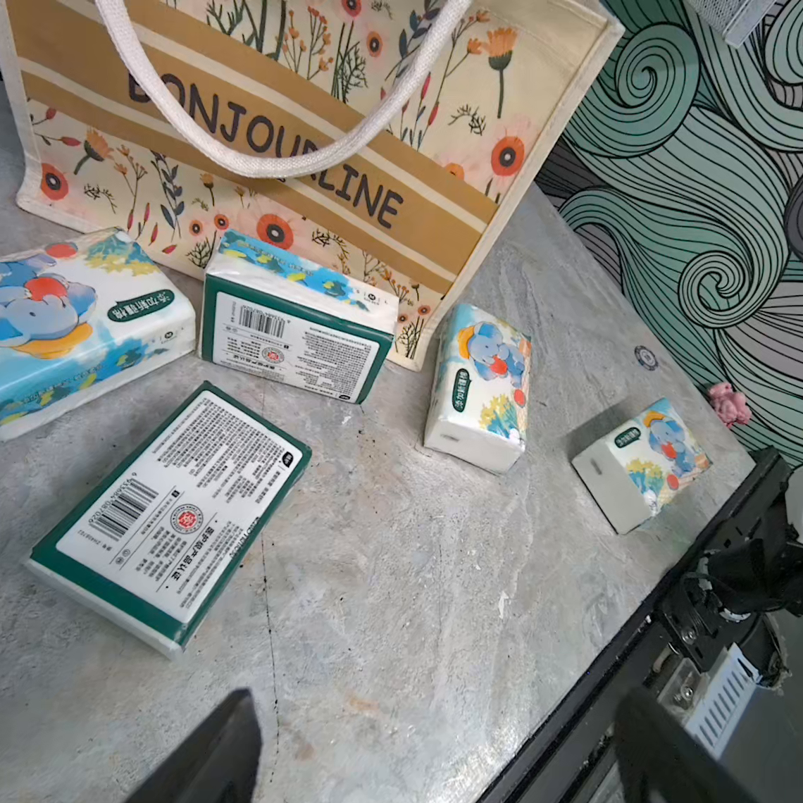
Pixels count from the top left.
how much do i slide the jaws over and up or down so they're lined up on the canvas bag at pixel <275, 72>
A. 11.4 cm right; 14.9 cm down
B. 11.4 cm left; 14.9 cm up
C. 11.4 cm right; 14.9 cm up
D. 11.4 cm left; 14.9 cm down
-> B
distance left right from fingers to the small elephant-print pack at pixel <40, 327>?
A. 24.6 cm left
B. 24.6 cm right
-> A
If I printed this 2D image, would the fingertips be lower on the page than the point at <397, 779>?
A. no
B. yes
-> A
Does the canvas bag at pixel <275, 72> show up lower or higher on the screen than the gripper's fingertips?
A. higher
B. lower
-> A
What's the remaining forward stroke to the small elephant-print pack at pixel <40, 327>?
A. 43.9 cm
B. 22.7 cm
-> B
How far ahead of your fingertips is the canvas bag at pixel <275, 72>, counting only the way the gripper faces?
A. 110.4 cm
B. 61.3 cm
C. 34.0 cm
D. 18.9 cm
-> C
